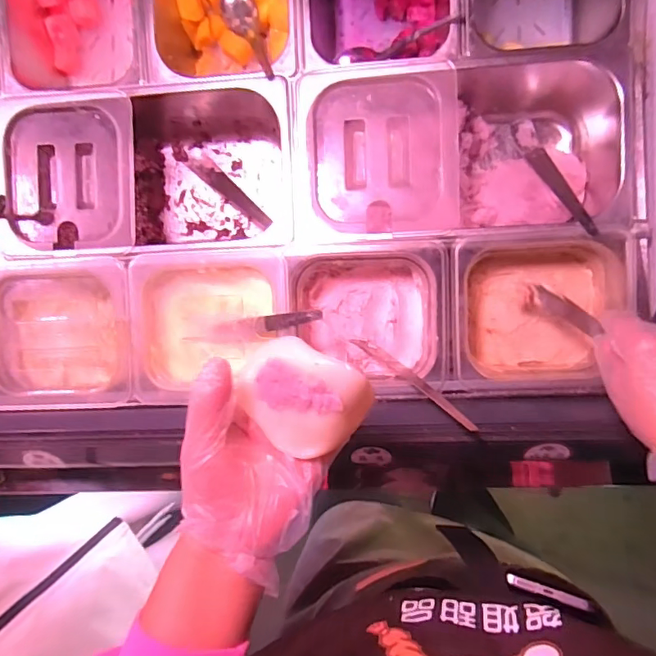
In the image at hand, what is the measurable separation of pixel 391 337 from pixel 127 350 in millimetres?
286

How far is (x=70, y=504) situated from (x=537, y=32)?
97.2 cm

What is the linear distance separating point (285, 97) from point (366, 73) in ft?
0.280

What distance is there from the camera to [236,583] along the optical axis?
1.105 ft

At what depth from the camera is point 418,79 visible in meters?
0.511

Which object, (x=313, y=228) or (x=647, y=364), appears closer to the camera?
(x=647, y=364)

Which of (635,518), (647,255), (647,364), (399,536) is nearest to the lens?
(647,364)

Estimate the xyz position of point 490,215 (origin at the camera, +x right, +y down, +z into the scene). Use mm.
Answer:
(186, -127, 575)

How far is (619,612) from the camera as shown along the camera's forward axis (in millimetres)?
1360

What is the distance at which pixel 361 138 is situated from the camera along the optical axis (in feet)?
1.739

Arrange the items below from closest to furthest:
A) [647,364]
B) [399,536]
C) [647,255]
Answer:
[647,364]
[647,255]
[399,536]

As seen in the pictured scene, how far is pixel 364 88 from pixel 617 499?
1.341 meters

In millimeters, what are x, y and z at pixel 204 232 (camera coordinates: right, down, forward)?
(-154, -119, 647)

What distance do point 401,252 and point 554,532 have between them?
4.138 feet

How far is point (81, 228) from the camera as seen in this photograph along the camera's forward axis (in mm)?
570

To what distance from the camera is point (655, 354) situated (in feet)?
1.173

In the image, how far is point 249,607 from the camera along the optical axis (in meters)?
0.341

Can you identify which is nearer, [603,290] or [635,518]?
[603,290]

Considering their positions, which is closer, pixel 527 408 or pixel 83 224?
pixel 527 408

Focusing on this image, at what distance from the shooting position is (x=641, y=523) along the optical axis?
52.14 inches

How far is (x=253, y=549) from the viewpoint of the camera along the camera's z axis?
335 millimetres

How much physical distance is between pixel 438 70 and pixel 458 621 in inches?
18.86

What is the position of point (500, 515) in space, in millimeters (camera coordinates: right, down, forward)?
(401, 435, 1143)
